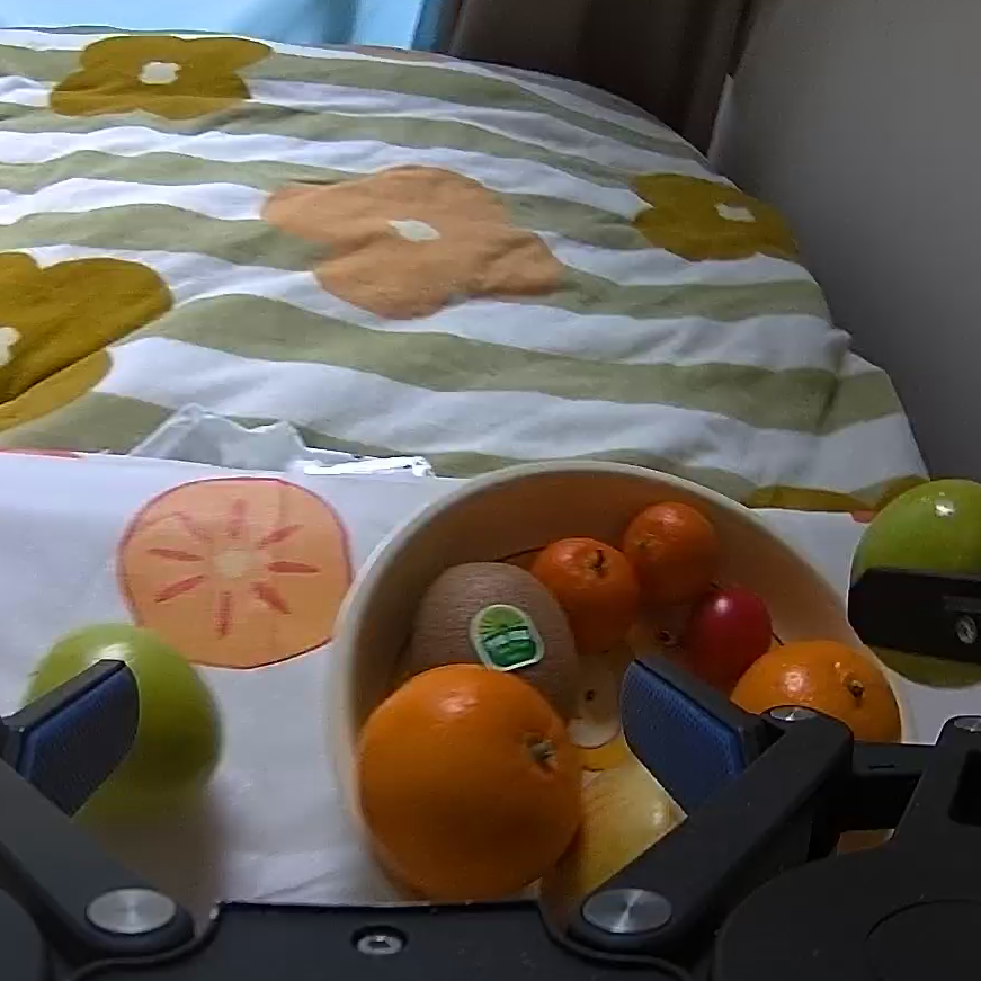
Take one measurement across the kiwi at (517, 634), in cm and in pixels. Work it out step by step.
True span ≈ 4.9 cm
Edges: (419, 604), (576, 653)
Apparent span = √((576 - 419)² + (653 - 604)²) = 164 px
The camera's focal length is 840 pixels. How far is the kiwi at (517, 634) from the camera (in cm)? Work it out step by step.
Depth = focal length × true span / apparent span = 840 × 4.9 / 164 = 25.1 cm
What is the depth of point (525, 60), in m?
1.29
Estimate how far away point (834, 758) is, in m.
0.08
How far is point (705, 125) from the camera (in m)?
1.29
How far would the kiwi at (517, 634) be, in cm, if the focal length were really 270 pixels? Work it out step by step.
Depth = focal length × true span / apparent span = 270 × 4.9 / 164 = 8.1 cm
